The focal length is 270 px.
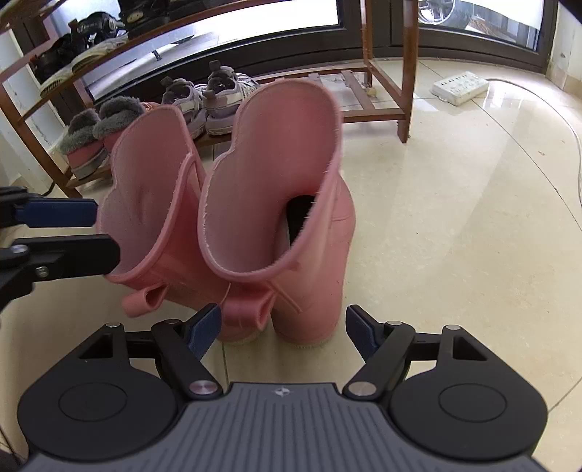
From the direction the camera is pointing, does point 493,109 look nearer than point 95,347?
No

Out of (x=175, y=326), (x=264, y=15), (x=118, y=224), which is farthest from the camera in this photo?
(x=264, y=15)

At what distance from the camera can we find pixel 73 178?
1.462ft

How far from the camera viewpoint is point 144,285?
127 millimetres

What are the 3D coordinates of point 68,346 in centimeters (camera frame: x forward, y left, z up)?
(28.6, 33.2, -15.5)

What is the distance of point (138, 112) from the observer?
39.3 cm

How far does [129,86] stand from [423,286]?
804 mm

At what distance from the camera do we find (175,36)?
51.0 cm

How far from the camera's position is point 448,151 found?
0.39 metres

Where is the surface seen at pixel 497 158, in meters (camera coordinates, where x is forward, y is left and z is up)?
(0.367, -0.381, 0.157)

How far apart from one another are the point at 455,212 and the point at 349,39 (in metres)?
0.58

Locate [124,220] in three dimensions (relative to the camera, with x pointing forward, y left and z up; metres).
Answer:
(0.161, 0.111, 0.016)

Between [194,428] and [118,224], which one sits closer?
[194,428]

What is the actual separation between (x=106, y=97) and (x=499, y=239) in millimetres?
943

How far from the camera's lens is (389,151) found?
1.308ft

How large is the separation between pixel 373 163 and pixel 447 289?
0.22 m

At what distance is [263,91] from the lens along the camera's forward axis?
15.0 cm

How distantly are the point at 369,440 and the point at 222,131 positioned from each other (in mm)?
407

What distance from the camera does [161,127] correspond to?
0.17 metres

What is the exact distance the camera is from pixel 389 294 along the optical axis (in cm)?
28.0

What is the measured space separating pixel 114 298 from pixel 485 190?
57.7 cm

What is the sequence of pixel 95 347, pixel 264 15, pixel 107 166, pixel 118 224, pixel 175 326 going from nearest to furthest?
pixel 95 347, pixel 175 326, pixel 118 224, pixel 107 166, pixel 264 15

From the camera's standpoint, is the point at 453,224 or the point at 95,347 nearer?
the point at 95,347
